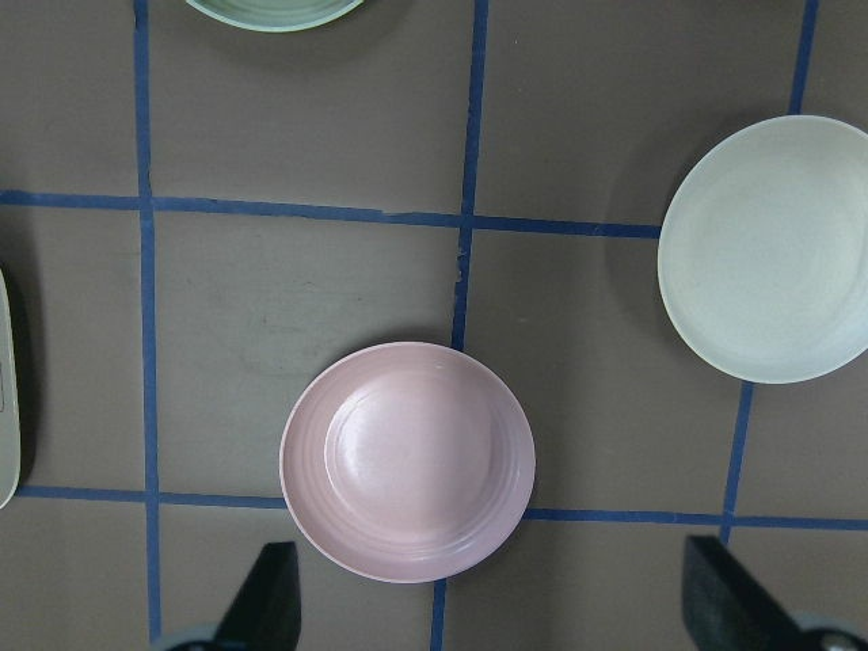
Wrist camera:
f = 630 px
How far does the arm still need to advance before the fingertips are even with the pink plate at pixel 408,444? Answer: 13.9 in or so.
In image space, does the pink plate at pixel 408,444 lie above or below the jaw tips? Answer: The pink plate at pixel 408,444 appears above the jaw tips in the image.
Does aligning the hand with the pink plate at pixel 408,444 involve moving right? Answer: No.
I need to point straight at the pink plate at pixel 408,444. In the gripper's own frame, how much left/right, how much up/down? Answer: Go 1.4 in to the left and 3.0 in down.
